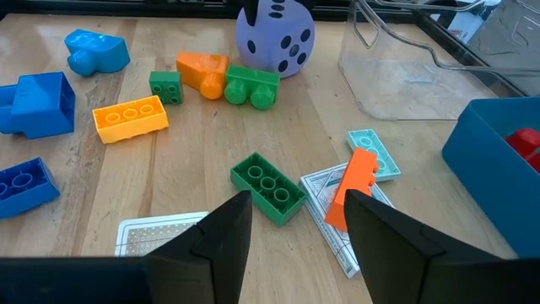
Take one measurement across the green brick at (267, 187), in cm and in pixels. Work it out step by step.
Real size ≈ 6.6 cm
Endpoints: (240, 163), (295, 213)
Size in pixels = √((295 − 240)² + (213 − 163)²) = 74 px
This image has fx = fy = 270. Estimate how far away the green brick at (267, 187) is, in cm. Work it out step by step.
Distance = focal length × real size / size in pixels = 270 × 6.6 / 74 = 24.1 cm
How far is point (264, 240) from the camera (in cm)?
22.4
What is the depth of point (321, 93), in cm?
36.8
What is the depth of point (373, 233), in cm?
8.0
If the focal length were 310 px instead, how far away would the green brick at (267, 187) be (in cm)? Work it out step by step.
Distance = focal length × real size / size in pixels = 310 × 6.6 / 74 = 27.6 cm
